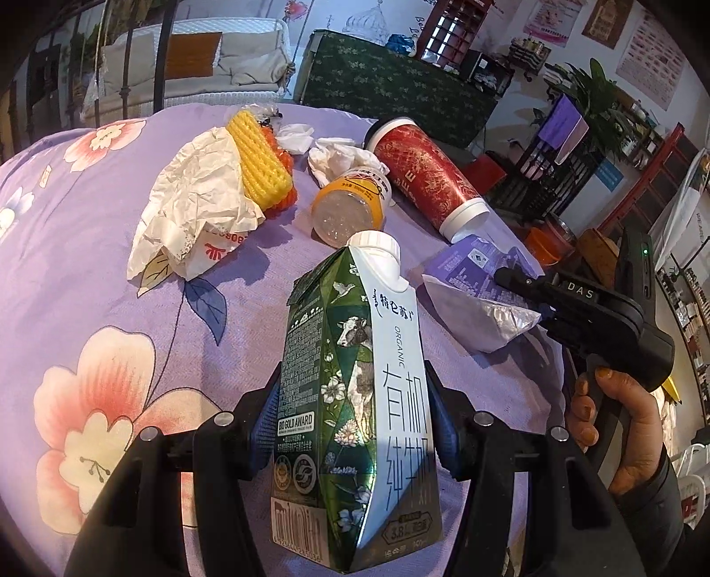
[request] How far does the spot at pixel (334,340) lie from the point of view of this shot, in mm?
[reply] around 85 mm
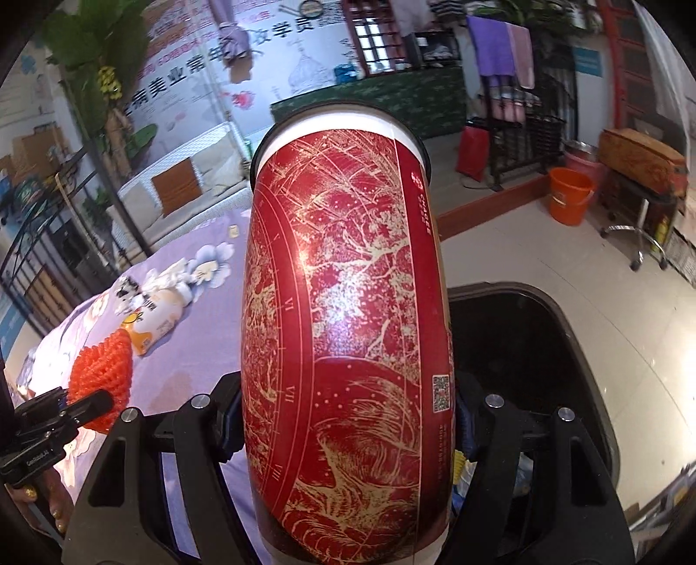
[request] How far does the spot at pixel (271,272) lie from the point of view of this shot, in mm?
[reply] around 75 mm
